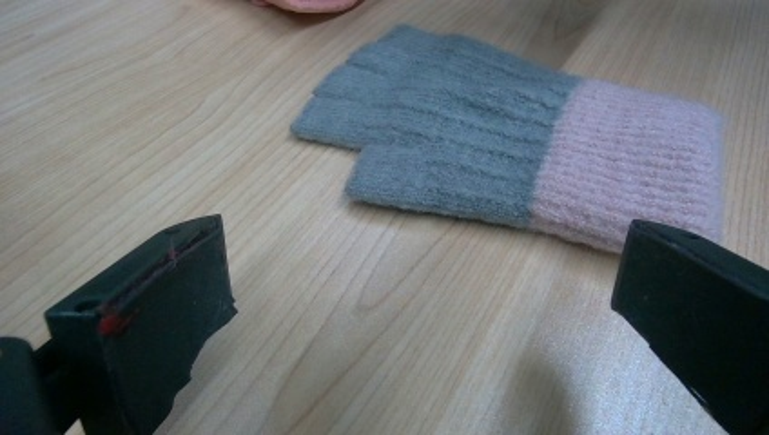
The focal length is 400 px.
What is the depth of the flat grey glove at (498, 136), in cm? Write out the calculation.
Physical size ≈ 15.8 cm
Endpoints: (311, 99), (720, 180)
Size in pixels = √((720 − 311)² + (180 − 99)²) = 417 px
Depth = focal length × physical size / size in pixels = 400 × 15.8 / 417 = 15.2 cm
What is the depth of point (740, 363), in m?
0.061
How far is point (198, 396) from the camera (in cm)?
10.8
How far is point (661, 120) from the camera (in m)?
0.144
